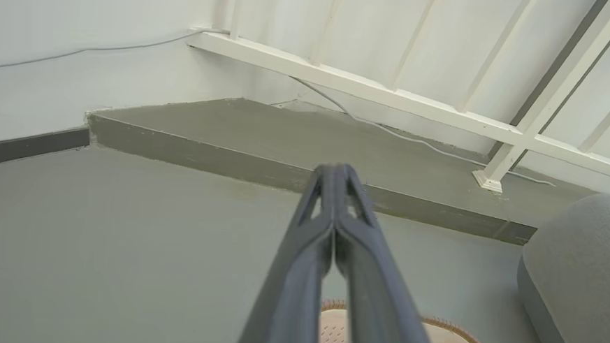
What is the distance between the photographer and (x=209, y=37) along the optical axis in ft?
2.301

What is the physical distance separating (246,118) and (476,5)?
669 millimetres

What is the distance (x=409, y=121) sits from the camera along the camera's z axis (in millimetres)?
1016

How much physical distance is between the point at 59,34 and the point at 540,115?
3.302 feet

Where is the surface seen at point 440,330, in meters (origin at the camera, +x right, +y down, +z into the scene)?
(0.189, 0.222, 0.474)

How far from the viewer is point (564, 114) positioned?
3.160ft

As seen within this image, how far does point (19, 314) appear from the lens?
0.450 m

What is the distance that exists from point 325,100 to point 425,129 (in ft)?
1.057

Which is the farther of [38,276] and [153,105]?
[153,105]

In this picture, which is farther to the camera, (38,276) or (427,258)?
(427,258)

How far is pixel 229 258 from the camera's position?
0.611 meters

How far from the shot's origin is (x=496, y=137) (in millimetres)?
829

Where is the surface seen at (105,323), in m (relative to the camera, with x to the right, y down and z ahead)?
(-0.270, 0.206, 0.474)

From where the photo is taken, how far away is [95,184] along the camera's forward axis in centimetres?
64.2

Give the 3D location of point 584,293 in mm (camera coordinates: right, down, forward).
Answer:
(454, 199, 529)

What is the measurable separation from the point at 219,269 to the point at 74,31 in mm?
460

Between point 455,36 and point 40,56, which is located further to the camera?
point 455,36

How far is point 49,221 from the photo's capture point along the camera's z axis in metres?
0.559

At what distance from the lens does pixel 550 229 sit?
63.4 cm

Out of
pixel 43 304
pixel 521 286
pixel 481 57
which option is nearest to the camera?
pixel 43 304

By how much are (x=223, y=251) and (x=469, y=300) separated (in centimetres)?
50.2

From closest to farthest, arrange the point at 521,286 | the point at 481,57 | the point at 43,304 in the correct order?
the point at 43,304
the point at 521,286
the point at 481,57

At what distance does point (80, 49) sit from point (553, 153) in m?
1.080
